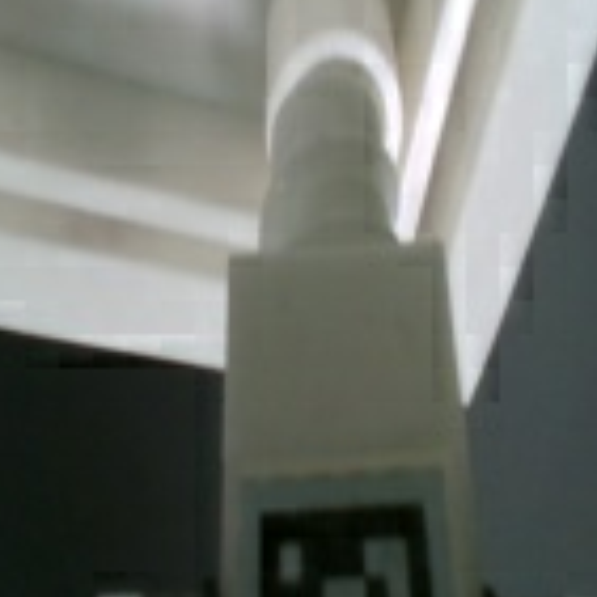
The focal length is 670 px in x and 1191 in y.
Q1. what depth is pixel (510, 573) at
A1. approx. 28.7 cm

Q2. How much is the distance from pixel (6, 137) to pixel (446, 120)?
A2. approx. 11.4 cm

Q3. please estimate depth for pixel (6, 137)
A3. approx. 17.0 cm

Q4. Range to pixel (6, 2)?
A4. approx. 17.5 cm

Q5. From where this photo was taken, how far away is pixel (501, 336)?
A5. approx. 23.1 cm

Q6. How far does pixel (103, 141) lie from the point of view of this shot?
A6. approx. 17.5 cm

